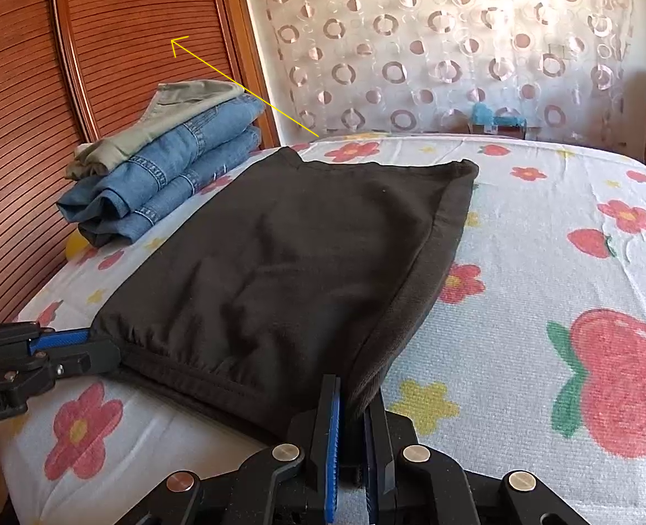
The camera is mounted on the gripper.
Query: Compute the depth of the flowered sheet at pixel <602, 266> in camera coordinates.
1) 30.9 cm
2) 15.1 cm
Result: 2
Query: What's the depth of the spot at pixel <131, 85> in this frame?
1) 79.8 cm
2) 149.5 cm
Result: 1
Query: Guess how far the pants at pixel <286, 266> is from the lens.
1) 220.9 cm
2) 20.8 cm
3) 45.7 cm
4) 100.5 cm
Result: 2
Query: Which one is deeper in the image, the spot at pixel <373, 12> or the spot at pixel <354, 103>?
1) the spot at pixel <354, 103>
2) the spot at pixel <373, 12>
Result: 1
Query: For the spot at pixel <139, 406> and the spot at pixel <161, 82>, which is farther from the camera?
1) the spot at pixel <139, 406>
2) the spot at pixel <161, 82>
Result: 2
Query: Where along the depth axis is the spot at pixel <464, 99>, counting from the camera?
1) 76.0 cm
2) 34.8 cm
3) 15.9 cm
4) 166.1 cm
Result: 4
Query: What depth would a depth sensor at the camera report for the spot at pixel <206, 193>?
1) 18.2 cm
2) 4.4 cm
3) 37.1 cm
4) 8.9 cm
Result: 3
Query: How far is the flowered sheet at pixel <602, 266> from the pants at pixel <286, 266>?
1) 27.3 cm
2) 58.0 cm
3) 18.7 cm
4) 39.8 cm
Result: 3
